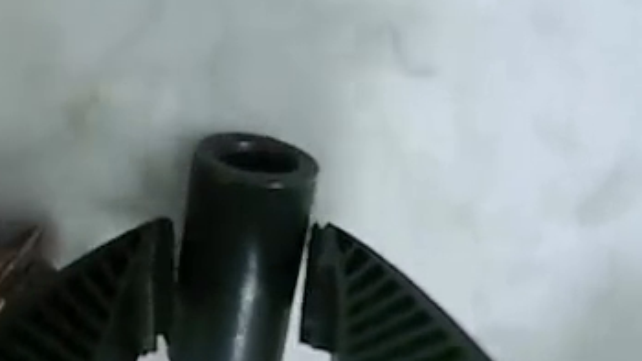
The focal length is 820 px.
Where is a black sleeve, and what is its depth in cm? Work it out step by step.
Location: (244, 222)
Edge pixels: (180, 254), (299, 273)
Apparent size = sqrt((299 - 180)**2 + (273 - 254)**2) = 121 px
True size ~ 1.8 cm
Depth = focal length * true size / apparent size = 820 * 1.8 / 121 = 12.2 cm
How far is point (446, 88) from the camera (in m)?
0.126
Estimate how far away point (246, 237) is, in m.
0.119
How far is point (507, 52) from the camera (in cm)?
12.5
